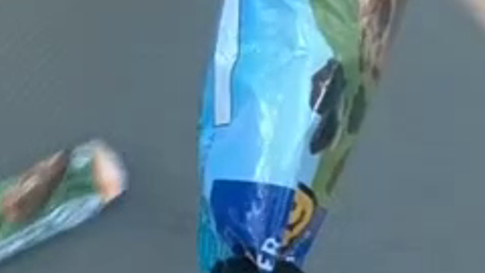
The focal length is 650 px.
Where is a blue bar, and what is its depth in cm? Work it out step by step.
Pixel: (314, 41)
Opposite edges: (218, 20), (385, 62)
Span in pixels = sqrt((385 - 218)^2 + (62 - 20)^2) = 172 px
Real span: about 3.1 cm
Distance from the camera = focal length * real span / span in pixels = 650 * 3.1 / 172 = 11.7 cm
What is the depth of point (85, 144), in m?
0.339
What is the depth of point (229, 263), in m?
0.100
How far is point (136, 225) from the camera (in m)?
0.338
